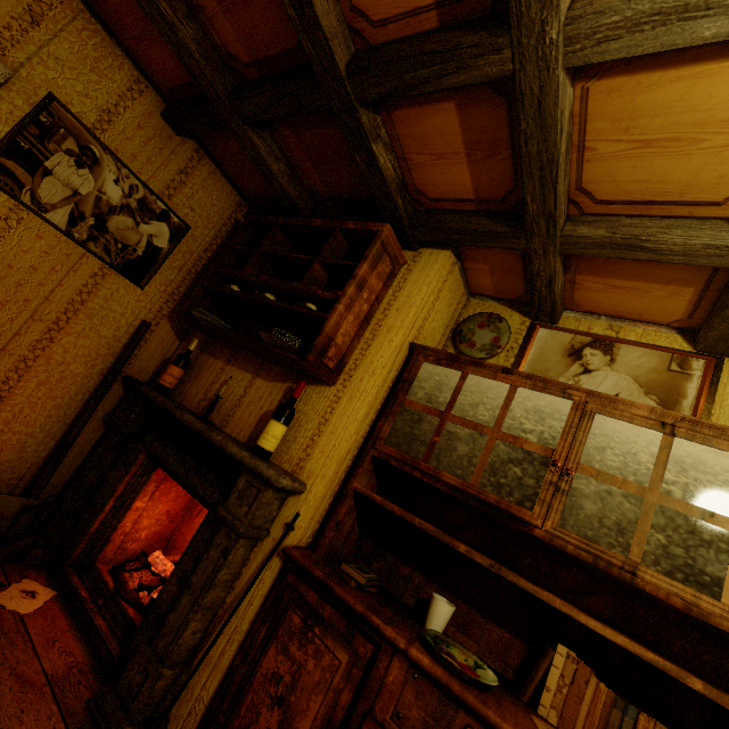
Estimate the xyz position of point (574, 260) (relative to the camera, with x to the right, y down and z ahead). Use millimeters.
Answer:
(1138, -564, 1974)

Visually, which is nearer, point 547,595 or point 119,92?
point 547,595

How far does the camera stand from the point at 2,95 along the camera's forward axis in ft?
6.14

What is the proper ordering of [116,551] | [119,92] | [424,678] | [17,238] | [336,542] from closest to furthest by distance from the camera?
[424,678] < [336,542] < [17,238] < [119,92] < [116,551]

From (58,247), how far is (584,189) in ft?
9.45

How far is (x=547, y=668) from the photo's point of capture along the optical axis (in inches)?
56.3

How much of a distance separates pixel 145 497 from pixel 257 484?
1199 mm

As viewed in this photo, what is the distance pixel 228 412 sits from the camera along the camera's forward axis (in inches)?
93.2

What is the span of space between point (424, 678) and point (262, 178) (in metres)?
3.03

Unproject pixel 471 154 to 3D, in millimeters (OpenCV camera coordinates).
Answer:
(502, -990, 1718)

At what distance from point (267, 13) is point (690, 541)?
2697 mm

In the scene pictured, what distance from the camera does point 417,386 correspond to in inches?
79.4

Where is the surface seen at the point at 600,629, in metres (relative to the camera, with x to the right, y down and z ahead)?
(0.83, 0.93, 1.28)

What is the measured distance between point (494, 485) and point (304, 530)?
0.94 m

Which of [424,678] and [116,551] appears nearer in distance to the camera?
[424,678]

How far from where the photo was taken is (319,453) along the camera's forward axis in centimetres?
195

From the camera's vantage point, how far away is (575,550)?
1405 mm

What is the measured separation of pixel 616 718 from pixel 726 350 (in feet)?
5.64

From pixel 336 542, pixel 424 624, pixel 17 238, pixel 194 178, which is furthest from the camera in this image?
pixel 194 178

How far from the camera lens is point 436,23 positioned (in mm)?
1325

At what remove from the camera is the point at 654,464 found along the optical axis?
4.70 feet

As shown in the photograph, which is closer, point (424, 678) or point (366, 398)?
point (424, 678)

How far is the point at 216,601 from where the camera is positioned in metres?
1.74
